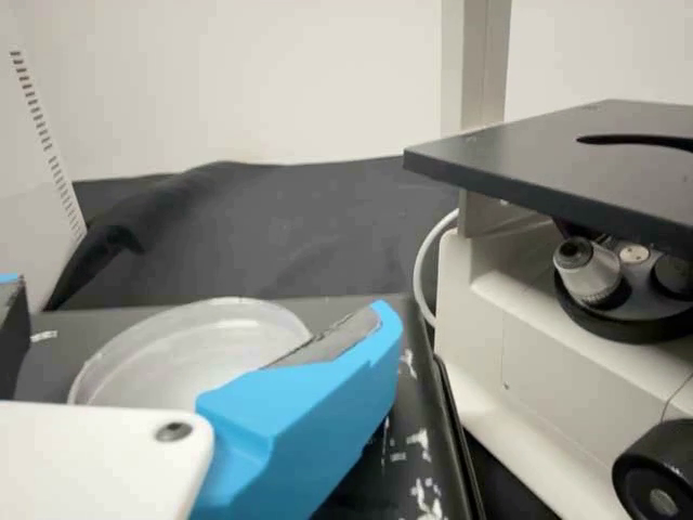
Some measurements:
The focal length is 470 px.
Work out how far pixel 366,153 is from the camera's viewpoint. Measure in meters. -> approximately 0.844 meters
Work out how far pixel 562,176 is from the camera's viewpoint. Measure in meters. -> approximately 0.180 meters
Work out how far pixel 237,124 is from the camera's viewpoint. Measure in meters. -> approximately 0.839 meters
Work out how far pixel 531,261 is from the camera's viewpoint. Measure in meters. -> approximately 0.275 meters
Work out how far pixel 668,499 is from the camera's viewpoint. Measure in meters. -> approximately 0.159 meters
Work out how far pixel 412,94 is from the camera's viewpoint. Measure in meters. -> approximately 0.785 meters
